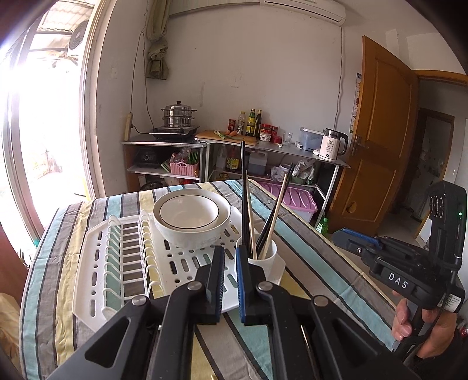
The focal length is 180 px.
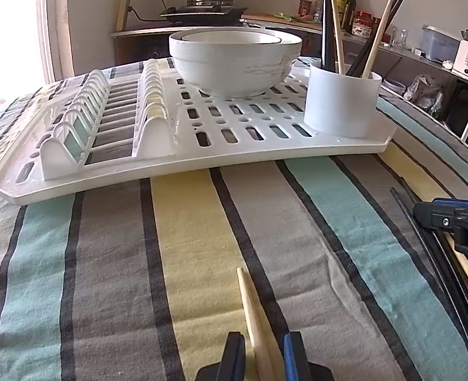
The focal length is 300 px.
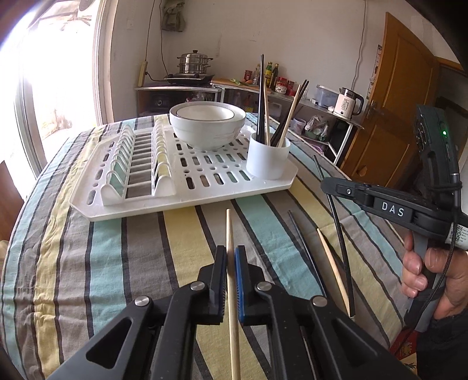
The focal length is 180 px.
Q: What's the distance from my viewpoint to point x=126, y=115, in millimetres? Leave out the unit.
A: 1153
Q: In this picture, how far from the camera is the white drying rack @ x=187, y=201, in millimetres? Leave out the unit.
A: 226
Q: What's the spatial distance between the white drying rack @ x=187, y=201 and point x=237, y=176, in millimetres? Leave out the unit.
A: 105
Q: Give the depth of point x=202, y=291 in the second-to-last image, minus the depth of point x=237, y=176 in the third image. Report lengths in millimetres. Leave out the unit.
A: -153
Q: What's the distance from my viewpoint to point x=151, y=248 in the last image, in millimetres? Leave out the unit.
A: 187
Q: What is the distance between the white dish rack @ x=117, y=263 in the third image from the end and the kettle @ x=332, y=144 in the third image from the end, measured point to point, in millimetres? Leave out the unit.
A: 1394
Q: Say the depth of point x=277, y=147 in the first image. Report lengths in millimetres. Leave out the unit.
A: 1315
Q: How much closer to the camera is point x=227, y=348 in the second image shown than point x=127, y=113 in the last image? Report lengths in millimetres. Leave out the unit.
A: 1055
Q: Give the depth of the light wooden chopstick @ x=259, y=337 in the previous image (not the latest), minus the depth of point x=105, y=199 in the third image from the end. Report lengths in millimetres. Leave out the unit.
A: -347
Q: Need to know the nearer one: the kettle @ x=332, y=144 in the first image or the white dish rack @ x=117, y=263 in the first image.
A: white dish rack
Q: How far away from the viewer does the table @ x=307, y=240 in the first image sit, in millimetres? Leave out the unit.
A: 422
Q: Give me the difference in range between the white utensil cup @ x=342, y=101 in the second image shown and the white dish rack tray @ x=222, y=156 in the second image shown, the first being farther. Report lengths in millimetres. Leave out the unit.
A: 33
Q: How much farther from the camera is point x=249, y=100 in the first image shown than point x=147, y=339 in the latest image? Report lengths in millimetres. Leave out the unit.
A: 1386
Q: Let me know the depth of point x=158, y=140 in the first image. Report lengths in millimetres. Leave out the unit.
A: 1253
